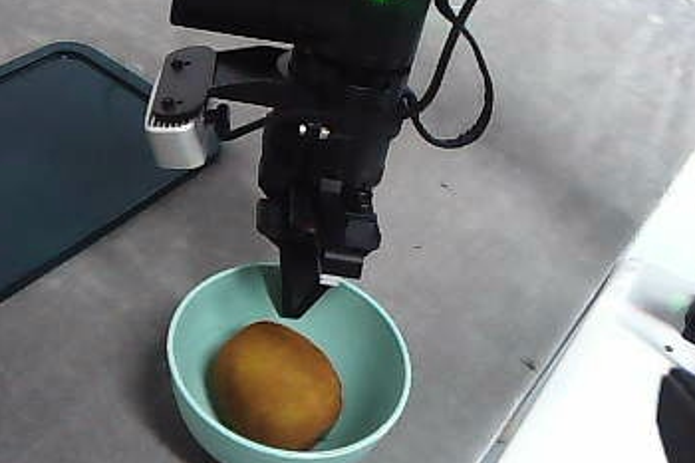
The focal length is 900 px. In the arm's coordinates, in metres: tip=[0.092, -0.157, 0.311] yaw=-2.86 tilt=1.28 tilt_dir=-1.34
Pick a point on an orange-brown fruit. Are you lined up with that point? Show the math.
Orange-brown fruit: pixel (273, 384)
Going straight down, the gripper lands: below the image
Offset right in the image ≈ 0.015 m
Offset up in the image ≈ 0.207 m
Image right, in the arm's axes = (cos(yaw), sin(yaw)) = (cos(-2.86), sin(-2.86)) = (-0.961, -0.278)
Image up, in the arm's axes = (-sin(yaw), cos(yaw)) = (0.278, -0.961)
Move = offset right * image right + offset up * image up = 0.015 * (-0.961, -0.278) + 0.207 * (0.278, -0.961) = (0.043, -0.203) m
New position = tip + move = (0.092, -0.157) + (0.043, -0.203) = (0.135, -0.360) m
Length of the move = sqrt(0.043^2 + (-0.203)^2) = 0.208 m
Lined up (within 0.02 m)? 0.208 >= 0.02, so no
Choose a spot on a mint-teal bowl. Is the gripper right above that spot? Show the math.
Mint-teal bowl: pixel (183, 388)
Going straight down, the gripper lands: below the image
Offset right in the image ≈ -0.026 m
Offset up in the image ≈ 0.193 m
Image right, in the arm's axes = (cos(yaw), sin(yaw)) = (cos(-2.86), sin(-2.86)) = (-0.961, -0.278)
Image up, in the arm's axes = (-sin(yaw), cos(yaw)) = (0.278, -0.961)
Move = offset right * image right + offset up * image up = -0.026 * (-0.961, -0.278) + 0.193 * (0.278, -0.961) = (0.079, -0.178) m
New position = tip + move = (0.092, -0.157) + (0.079, -0.178) = (0.171, -0.335) m
Length of the move = sqrt(0.079^2 + (-0.178)^2) = 0.195 m
Lined up (within 0.02 m)? 0.195 >= 0.02, so no
